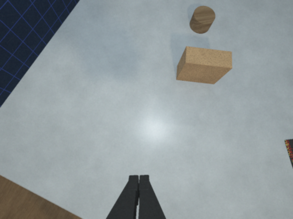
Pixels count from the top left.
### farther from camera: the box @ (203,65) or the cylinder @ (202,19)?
The cylinder.

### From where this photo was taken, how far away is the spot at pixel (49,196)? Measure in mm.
285 millimeters.

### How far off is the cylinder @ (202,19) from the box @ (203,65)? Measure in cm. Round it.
14 centimeters.

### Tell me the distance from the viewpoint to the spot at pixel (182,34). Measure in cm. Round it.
38 centimeters.

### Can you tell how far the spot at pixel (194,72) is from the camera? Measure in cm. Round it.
31 centimeters.

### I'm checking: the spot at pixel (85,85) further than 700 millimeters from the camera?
No.

